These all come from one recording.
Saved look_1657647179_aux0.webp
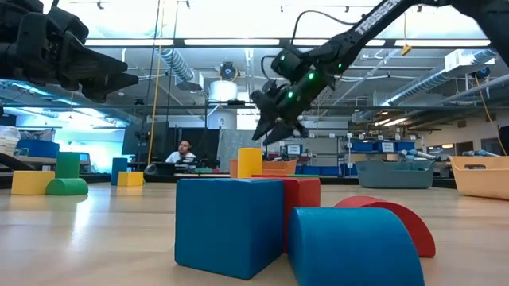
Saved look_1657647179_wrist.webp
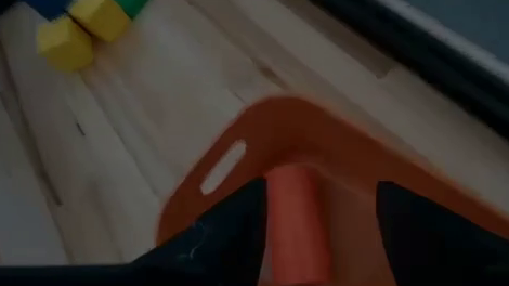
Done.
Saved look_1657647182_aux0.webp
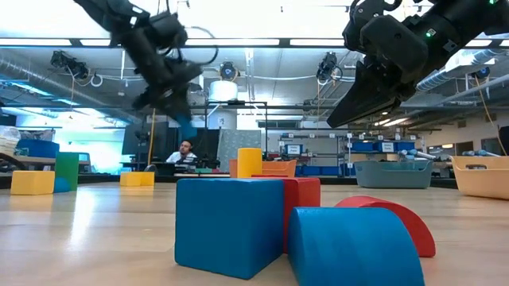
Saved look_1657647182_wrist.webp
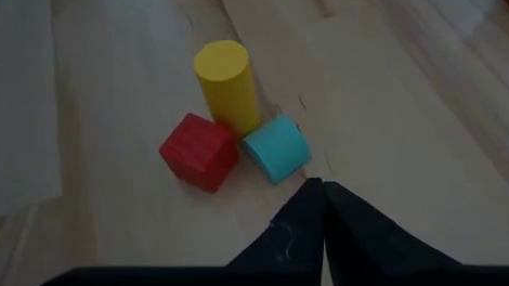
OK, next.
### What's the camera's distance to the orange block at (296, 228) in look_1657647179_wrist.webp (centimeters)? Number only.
18.7

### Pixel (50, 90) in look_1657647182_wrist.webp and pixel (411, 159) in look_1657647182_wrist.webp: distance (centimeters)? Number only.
26.0

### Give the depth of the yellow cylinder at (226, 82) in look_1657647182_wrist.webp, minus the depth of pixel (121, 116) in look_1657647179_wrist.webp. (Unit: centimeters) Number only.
-11.9

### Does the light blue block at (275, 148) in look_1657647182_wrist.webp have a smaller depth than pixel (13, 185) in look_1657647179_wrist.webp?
yes

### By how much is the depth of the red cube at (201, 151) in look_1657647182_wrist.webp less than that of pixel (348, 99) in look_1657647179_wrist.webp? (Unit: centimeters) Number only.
4.0

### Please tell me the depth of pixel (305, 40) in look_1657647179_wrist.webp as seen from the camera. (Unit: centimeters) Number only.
26.8

